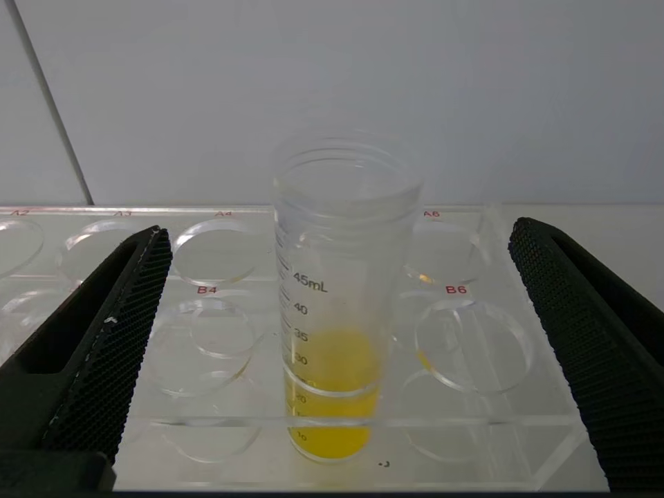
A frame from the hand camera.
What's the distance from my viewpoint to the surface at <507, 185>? 282 millimetres
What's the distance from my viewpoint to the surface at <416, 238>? 261 millimetres
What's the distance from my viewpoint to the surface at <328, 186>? 275 millimetres
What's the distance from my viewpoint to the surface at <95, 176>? 261 millimetres
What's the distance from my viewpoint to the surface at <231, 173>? 265 millimetres
